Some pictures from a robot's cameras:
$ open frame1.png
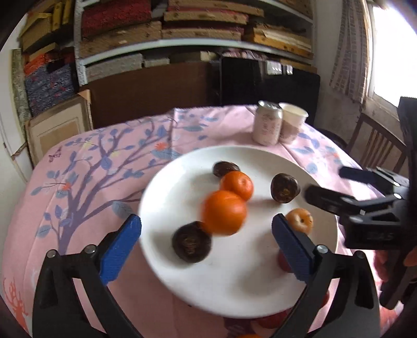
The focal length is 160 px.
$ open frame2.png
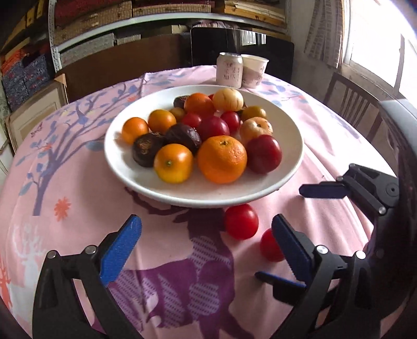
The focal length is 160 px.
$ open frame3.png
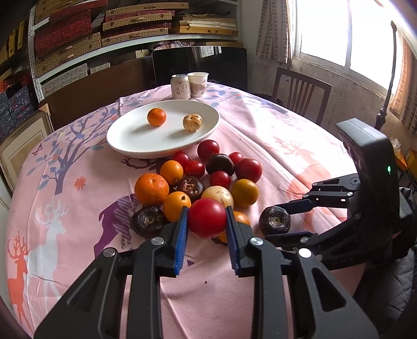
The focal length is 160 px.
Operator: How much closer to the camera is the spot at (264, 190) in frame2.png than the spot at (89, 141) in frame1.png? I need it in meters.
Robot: 0.235m
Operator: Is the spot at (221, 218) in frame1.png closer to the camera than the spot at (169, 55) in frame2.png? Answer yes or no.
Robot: yes
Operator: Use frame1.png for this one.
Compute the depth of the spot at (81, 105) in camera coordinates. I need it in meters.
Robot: 0.709m
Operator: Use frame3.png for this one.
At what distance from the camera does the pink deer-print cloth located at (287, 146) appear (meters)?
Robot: 0.310m
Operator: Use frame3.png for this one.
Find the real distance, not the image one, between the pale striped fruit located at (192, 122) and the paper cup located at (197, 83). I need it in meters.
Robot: 0.258m
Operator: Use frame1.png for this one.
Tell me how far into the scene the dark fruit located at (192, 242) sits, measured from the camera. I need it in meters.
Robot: 0.149m
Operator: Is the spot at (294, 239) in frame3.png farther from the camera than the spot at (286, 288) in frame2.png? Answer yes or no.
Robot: yes
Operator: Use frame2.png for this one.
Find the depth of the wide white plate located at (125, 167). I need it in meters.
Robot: 0.149m
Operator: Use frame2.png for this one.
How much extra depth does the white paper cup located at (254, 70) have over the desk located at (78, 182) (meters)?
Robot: 0.161m
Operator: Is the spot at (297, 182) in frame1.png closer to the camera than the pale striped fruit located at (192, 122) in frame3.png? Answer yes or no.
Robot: yes
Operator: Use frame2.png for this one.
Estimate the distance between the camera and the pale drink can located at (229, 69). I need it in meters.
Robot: 0.308m
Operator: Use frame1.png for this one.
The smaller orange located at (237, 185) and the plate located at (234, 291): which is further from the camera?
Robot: the smaller orange
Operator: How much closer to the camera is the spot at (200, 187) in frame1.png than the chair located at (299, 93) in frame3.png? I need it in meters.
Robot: 0.516m
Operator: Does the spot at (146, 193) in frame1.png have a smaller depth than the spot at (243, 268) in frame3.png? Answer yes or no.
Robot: no
